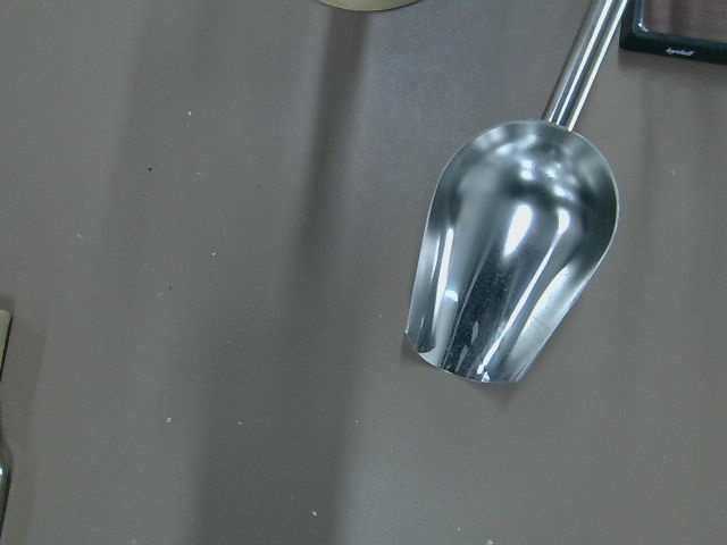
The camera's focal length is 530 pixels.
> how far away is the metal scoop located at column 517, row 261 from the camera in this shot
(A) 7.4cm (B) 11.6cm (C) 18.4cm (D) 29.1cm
D
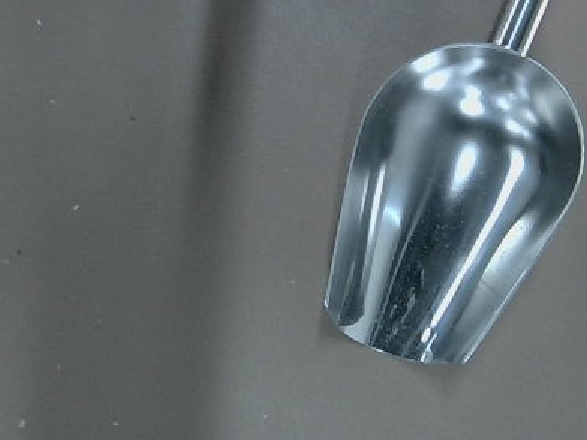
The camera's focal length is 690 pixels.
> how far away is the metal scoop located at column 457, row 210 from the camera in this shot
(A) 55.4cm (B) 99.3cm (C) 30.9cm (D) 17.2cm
C
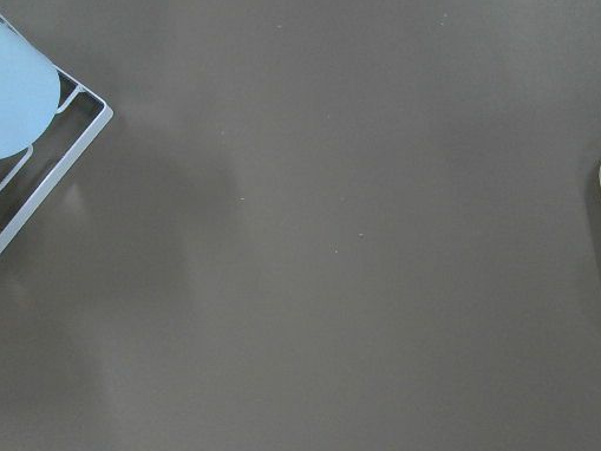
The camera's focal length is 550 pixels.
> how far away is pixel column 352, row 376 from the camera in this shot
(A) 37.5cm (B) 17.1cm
A
